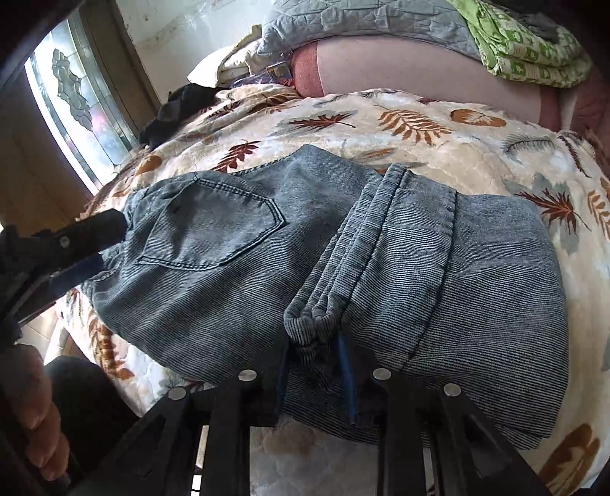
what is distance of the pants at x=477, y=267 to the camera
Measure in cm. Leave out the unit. 11.8
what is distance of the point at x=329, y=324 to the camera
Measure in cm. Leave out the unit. 11.3
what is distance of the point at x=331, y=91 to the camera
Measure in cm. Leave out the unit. 48.6
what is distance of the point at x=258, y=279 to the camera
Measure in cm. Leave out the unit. 14.6
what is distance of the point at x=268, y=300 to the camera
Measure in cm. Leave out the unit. 13.5
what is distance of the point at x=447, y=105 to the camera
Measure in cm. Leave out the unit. 35.1
